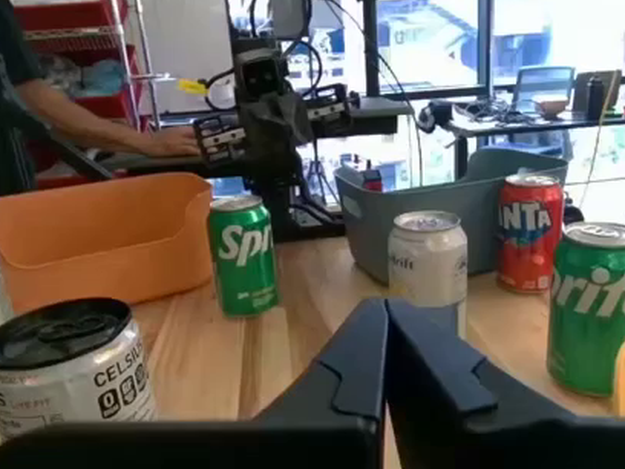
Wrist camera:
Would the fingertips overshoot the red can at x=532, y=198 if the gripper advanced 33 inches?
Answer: Yes
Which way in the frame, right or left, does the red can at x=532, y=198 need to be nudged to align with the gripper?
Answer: Left
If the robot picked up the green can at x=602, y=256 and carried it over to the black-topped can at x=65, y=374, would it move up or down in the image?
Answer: Down
